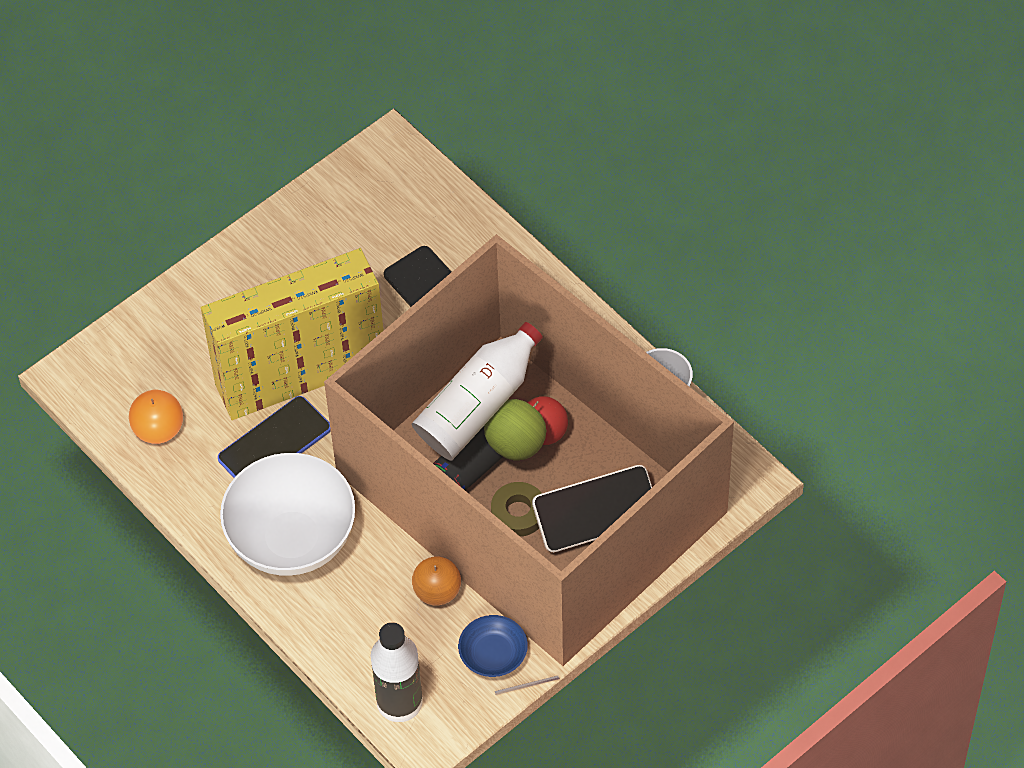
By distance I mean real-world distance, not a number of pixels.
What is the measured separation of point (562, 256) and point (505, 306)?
3.153 ft

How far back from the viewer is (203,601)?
4.761 metres

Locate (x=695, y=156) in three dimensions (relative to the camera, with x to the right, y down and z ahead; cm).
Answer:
(29.5, -36.6, 517.1)

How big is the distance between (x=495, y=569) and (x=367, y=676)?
21.2cm

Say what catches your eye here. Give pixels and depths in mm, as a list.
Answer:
- bowl (288, 513): 4062 mm
- bottle (396, 674): 3802 mm

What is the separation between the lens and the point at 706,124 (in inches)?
204.88

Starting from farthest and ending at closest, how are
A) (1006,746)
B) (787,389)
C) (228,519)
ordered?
(787,389) → (1006,746) → (228,519)

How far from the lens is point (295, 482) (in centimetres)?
406.3

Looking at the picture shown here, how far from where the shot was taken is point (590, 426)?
412.2 centimetres

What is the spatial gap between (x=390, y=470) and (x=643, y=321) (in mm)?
1139

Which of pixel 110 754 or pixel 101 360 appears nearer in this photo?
pixel 101 360

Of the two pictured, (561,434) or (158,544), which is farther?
(158,544)

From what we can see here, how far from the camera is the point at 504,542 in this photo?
3.813 metres

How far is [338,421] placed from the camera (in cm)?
396.5

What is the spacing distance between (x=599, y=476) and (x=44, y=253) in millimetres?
1404

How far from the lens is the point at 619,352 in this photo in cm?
395.6

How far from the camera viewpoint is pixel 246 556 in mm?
4000

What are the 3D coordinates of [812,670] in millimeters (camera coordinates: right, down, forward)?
(438, 417, 4679)
